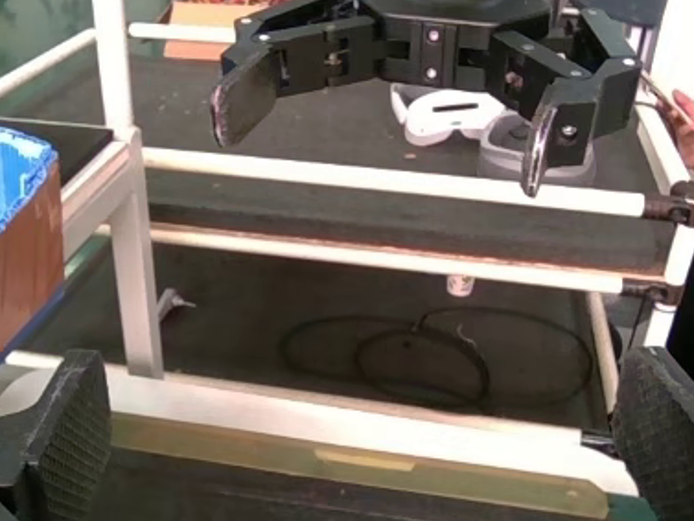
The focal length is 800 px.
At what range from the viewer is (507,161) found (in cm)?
126.4

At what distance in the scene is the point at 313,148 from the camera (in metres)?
1.278

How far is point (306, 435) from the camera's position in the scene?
68.6 centimetres

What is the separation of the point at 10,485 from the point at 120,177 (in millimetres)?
555

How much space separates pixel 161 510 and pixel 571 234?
731 millimetres

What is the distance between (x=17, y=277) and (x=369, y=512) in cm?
34.6

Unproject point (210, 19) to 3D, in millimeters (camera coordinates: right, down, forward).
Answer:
(-291, -508, 1738)

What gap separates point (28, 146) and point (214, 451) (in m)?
0.327

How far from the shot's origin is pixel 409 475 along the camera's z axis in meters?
0.654

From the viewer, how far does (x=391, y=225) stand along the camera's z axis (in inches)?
43.77

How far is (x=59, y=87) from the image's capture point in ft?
4.791

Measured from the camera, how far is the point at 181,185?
1.145 meters

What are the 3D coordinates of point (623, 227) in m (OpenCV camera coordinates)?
(0.382, -0.044, 1.137)

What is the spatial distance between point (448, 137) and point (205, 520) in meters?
0.884

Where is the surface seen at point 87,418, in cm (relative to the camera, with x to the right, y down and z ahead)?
(-4.7, 2.9, 14.2)

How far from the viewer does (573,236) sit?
3.678 ft

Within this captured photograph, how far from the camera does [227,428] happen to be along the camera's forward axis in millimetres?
680
